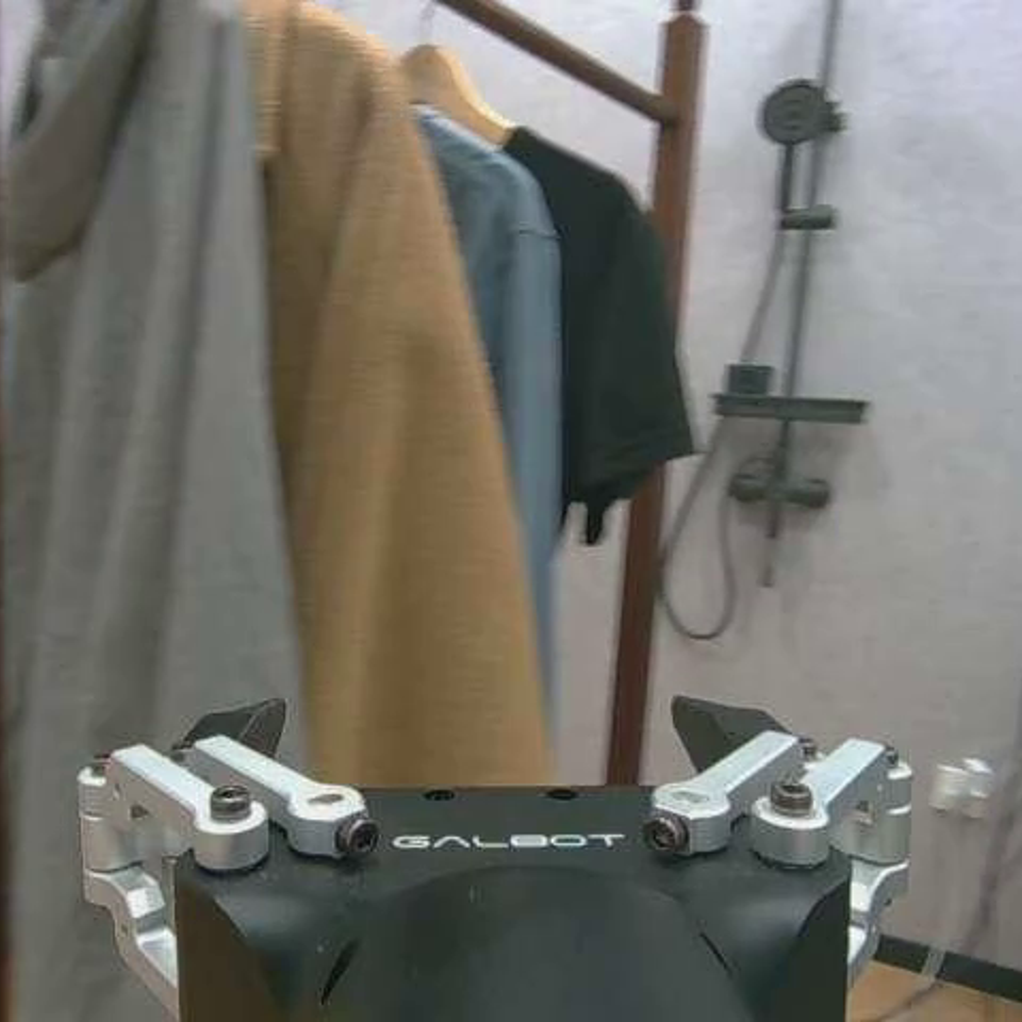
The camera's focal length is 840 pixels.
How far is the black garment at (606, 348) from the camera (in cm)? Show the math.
Physical size ≈ 23.7 cm
Edge pixels: (576, 156), (630, 492)
Apparent size = √((630 - 576)² + (492 - 156)²) = 340 px
Distance from the camera = focal length · physical size / apparent size = 840 · 23.7 / 340 = 58.6 cm
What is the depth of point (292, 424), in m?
0.383
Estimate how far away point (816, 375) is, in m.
1.683
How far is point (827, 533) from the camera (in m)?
1.698
